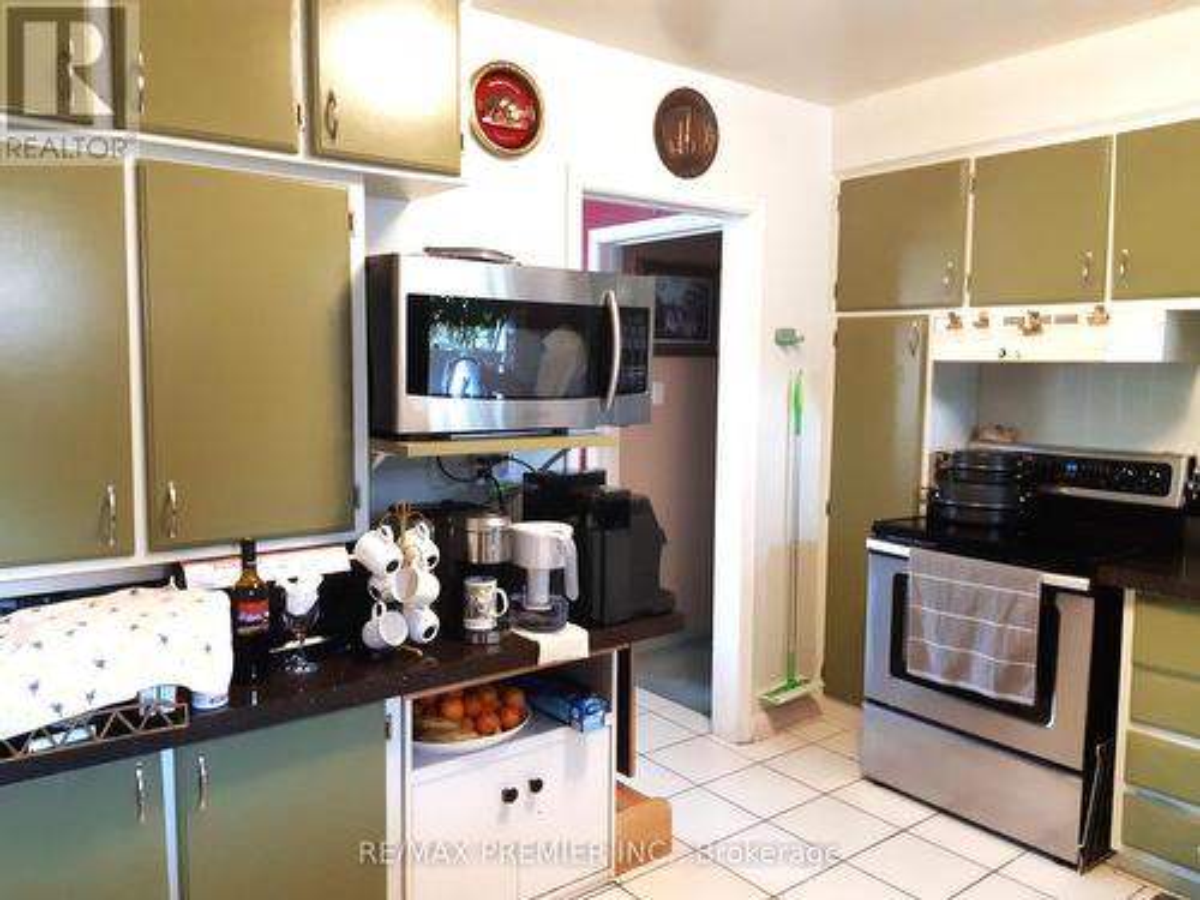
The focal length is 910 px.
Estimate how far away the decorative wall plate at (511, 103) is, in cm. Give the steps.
Edges: (507, 60), (507, 158)
Physical span ≈ 28.4 cm
Span in the image = 158 − 60 = 98 px
Distance = focal length × physical span ÷ span in the image = 910 × 28.4 ÷ 98 = 263.7 cm
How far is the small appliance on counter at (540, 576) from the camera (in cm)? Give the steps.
Edges: (542, 521), (546, 631)
Physical span ≈ 27.4 cm
Span in the image = √((546 − 542)² + (631 − 521)²) = 110 px
Distance = focal length × physical span ÷ span in the image = 910 × 27.4 ÷ 110 = 226.7 cm
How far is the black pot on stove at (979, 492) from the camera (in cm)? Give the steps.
Edges: (928, 490), (1031, 490)
Physical span ≈ 34.1 cm
Span in the image = 1031 − 928 = 103 px
Distance = focal length × physical span ÷ span in the image = 910 × 34.1 ÷ 103 = 301.3 cm
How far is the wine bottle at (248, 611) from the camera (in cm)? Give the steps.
Edges: (250, 539), (250, 682)
Physical span ≈ 29.2 cm
Span in the image = 682 − 539 = 143 px
Distance = focal length × physical span ÷ span in the image = 910 × 29.2 ÷ 143 = 185.8 cm
